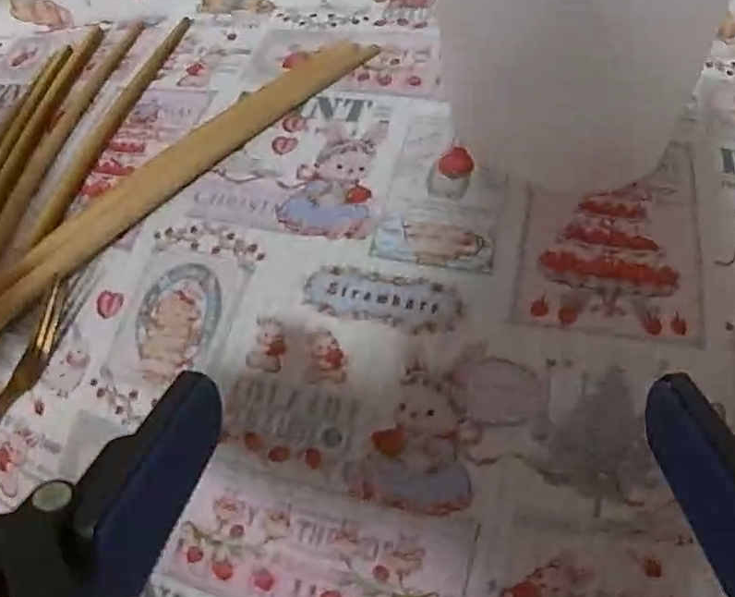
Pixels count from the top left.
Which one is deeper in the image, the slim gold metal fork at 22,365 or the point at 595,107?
the slim gold metal fork at 22,365
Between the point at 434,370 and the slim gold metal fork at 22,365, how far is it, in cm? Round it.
13 centimeters
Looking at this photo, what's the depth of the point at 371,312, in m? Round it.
0.15 meters
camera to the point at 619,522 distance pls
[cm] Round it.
12 centimeters
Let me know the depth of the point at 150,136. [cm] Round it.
20 centimeters
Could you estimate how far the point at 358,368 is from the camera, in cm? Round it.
14 centimeters
